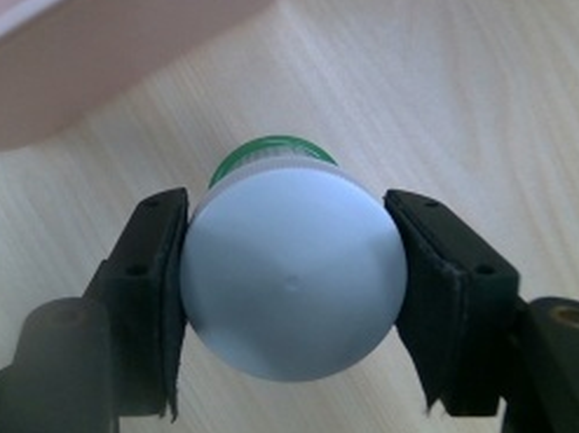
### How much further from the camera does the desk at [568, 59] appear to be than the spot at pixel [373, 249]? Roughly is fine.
13 centimeters.

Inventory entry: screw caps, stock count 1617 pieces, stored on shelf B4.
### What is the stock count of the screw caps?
1617 pieces

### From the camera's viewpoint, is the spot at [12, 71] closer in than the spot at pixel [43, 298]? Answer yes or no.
Yes.

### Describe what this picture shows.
Two dark gripper fingers hold a container with a round white lid and some green below it, above a light wood-grain surface, with part of a pinkish object in the top left corner.

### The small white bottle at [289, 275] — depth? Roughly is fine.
8 centimeters.

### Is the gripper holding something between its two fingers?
Yes, it has a round-topped object between its fingers.

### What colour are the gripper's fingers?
Black

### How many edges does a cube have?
12 edges

